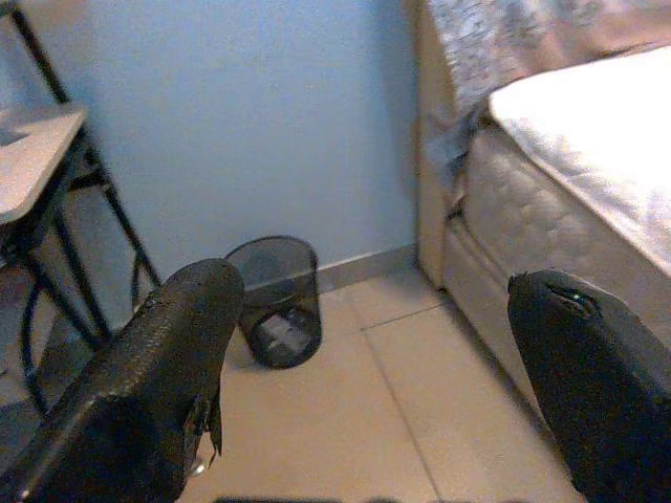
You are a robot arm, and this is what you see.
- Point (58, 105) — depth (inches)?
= 30.7
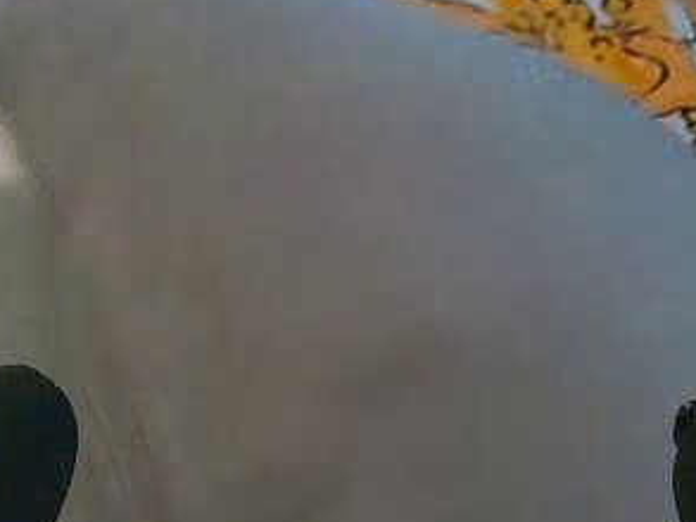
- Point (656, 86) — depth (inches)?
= 32.7
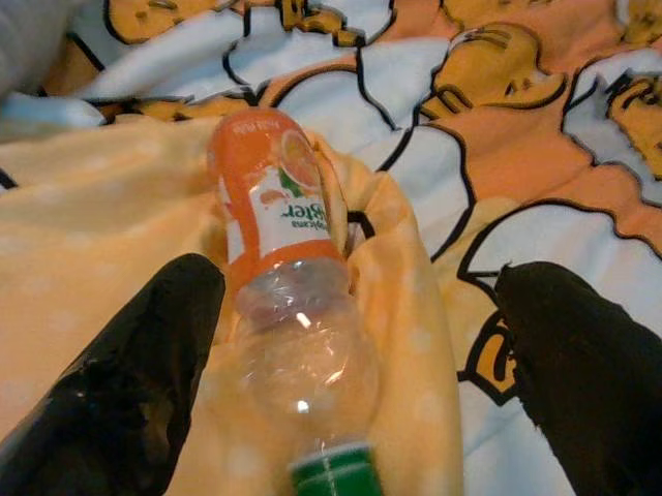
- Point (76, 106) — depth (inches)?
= 10.2
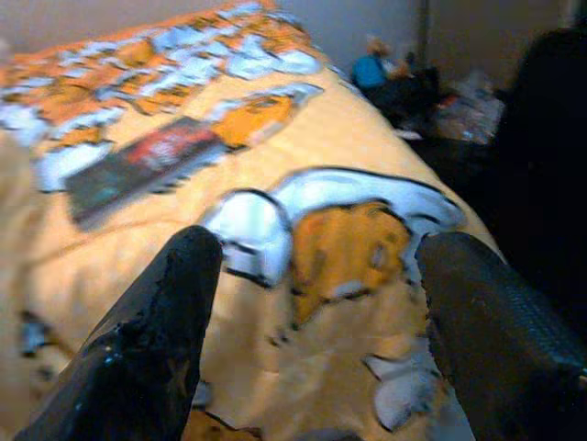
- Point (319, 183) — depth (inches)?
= 14.9
